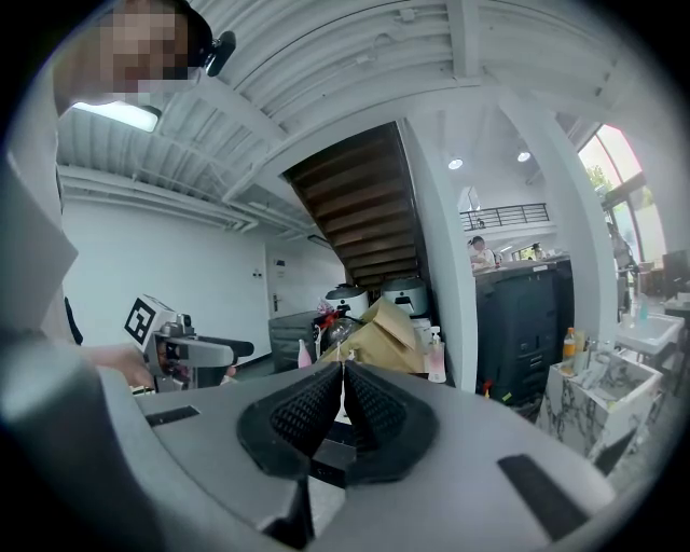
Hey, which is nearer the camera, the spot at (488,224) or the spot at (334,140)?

spot at (334,140)

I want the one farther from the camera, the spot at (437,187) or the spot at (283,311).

spot at (283,311)

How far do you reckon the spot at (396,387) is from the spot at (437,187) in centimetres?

121

